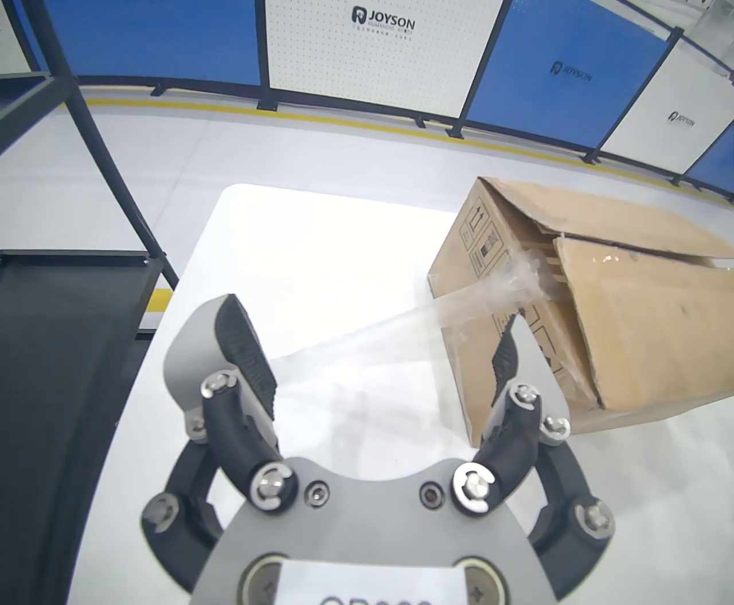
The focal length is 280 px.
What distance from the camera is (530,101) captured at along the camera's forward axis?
192.7 cm

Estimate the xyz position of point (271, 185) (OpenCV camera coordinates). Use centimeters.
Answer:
(-52.8, -62.7, 143.8)

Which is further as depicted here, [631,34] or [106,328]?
[631,34]

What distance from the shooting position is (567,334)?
18.4cm

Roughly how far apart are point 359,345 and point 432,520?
276 millimetres

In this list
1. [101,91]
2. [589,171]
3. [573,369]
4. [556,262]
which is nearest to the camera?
[573,369]

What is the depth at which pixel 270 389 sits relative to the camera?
0.109 metres

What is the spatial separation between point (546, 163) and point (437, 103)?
3.117 feet

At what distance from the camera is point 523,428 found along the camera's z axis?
7.4 centimetres

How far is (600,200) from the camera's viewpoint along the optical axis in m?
0.279

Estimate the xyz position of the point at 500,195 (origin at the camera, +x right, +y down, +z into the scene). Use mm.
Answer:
(128, -107, 269)

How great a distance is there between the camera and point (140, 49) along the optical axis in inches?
61.57

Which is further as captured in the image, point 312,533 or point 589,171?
point 589,171

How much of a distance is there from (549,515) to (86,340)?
2.210ft

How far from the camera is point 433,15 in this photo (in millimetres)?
1521

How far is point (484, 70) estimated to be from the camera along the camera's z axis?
1.771 meters

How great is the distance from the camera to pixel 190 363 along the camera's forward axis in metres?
0.083

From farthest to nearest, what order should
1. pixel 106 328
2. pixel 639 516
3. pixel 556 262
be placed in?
pixel 106 328 → pixel 639 516 → pixel 556 262

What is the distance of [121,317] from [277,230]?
36.2 centimetres

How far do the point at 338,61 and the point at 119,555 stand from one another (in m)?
2.323

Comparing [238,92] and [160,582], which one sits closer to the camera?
[160,582]

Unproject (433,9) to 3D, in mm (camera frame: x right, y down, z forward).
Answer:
(365, -1740, 1500)

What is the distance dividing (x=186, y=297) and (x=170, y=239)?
1.060 meters
